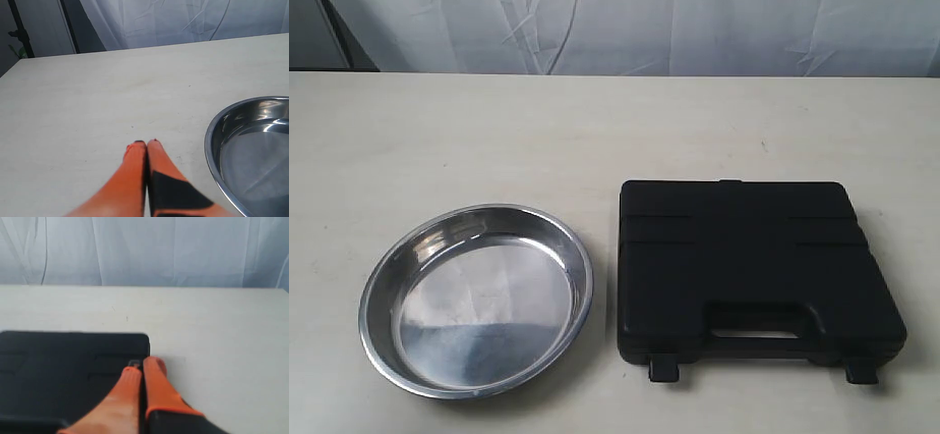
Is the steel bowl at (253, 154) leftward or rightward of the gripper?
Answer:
right
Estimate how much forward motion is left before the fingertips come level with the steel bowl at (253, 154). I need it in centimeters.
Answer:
17.8
